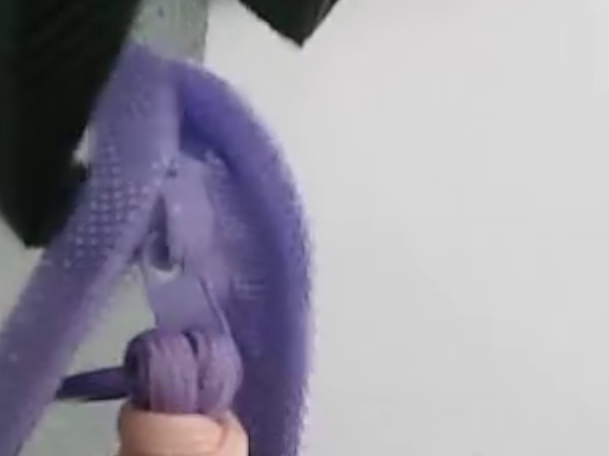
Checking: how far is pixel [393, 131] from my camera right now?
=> 18.5 inches.
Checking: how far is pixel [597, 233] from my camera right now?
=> 17.2 inches.
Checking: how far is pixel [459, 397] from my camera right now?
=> 17.1 inches.
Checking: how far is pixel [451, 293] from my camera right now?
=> 17.5 inches.
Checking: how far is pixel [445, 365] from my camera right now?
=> 17.3 inches.
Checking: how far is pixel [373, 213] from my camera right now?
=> 18.3 inches.
